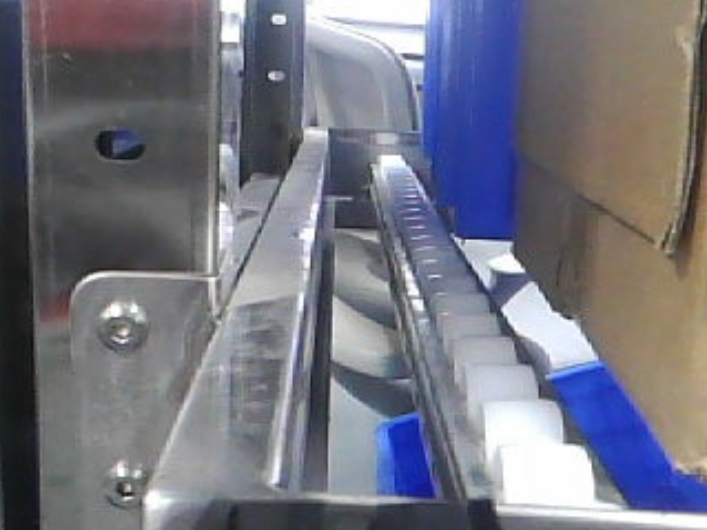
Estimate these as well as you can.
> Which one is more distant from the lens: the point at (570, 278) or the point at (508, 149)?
point at (508, 149)
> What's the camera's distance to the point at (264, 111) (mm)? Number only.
724
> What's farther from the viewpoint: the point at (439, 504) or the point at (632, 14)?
point at (632, 14)
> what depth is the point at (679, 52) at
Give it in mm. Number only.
275
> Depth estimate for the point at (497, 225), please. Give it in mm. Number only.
607
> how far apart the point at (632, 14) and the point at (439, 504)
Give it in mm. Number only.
251
